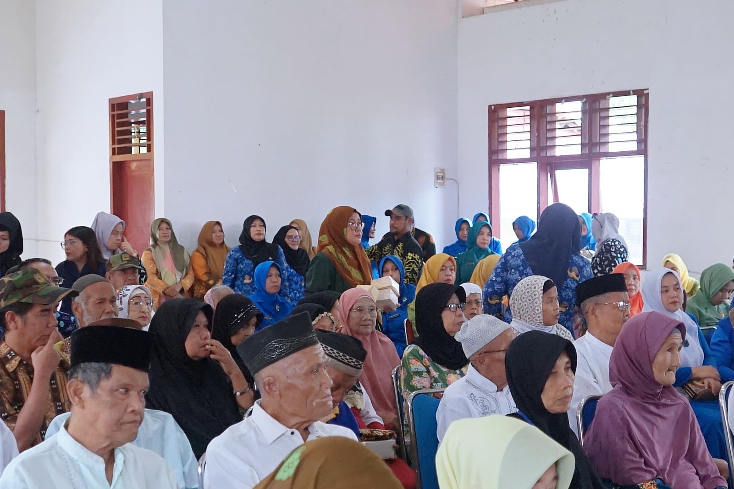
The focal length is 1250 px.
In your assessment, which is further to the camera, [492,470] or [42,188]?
[42,188]

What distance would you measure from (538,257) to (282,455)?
194 inches

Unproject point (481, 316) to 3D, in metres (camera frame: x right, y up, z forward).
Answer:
(0.39, -0.24, 4.23)

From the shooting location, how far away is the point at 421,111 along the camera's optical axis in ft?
41.5

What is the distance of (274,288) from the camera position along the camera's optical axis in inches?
353

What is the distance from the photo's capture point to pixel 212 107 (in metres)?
11.4

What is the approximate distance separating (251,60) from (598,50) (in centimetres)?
318

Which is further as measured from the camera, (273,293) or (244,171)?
(244,171)

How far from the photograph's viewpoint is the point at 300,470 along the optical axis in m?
1.72

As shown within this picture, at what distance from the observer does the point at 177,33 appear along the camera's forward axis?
11.2 m

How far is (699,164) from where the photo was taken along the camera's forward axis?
10.4 meters

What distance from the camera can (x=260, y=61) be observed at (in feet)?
38.3

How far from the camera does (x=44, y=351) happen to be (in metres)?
3.80

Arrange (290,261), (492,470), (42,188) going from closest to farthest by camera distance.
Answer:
1. (492,470)
2. (290,261)
3. (42,188)

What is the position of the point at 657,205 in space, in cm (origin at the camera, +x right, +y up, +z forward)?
(255, 34, 1079)

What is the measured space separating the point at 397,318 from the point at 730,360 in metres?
2.30

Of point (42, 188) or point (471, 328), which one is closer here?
point (471, 328)

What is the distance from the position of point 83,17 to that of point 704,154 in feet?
19.9

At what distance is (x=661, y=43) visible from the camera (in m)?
10.6

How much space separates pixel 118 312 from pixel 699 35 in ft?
21.6

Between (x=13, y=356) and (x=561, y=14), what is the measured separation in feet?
28.0

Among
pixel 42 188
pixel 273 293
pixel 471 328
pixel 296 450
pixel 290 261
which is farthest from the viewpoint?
pixel 42 188

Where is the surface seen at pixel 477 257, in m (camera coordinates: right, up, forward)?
(0.95, -0.11, 10.70)
